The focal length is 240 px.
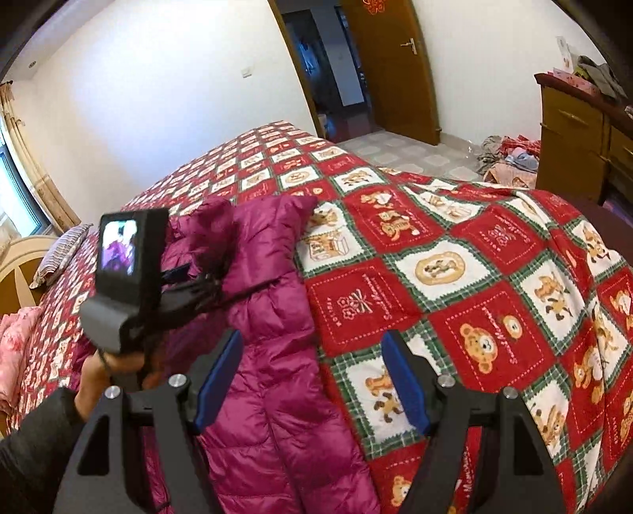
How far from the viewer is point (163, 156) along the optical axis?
1.592 meters

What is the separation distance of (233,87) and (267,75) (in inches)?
11.38

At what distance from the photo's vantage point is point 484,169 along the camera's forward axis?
110.1 cm

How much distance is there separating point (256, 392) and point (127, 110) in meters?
2.223

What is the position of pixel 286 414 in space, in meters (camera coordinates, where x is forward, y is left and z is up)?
(0.161, 0.018, -0.107)

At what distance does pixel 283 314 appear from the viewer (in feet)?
0.672

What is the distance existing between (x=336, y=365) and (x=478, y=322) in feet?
0.389

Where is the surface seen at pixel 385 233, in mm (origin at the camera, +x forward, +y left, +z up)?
(271, -87, 45)

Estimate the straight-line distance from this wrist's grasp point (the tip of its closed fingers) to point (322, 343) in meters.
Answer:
0.080

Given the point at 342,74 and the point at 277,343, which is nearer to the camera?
the point at 277,343

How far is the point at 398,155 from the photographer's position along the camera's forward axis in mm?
1640

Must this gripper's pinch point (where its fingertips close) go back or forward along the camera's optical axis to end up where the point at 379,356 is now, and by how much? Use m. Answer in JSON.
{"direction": "forward", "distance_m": 0.052}

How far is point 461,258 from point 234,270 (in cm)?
22.9

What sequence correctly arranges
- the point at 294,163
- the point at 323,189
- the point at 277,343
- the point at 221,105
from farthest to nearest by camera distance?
the point at 221,105
the point at 294,163
the point at 323,189
the point at 277,343

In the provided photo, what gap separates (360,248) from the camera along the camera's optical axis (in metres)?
0.266

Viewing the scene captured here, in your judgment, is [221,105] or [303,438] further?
[221,105]

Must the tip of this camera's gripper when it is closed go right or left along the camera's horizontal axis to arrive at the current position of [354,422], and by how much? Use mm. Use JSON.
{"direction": "right", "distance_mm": 31}

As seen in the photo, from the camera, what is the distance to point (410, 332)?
0.581 ft

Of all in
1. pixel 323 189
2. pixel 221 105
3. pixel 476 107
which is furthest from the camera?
pixel 221 105

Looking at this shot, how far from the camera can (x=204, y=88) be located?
138.8 cm

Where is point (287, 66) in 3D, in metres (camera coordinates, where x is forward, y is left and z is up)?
(1.480, 0.186, 1.693)

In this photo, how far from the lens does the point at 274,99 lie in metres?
1.647

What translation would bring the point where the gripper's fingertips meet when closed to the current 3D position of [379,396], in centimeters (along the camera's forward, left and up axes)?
(2.9, -5.0, -5.5)

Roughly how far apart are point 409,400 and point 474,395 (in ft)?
0.080

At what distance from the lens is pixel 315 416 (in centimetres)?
15.5

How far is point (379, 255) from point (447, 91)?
1749mm

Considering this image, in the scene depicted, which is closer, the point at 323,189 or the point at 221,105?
the point at 323,189
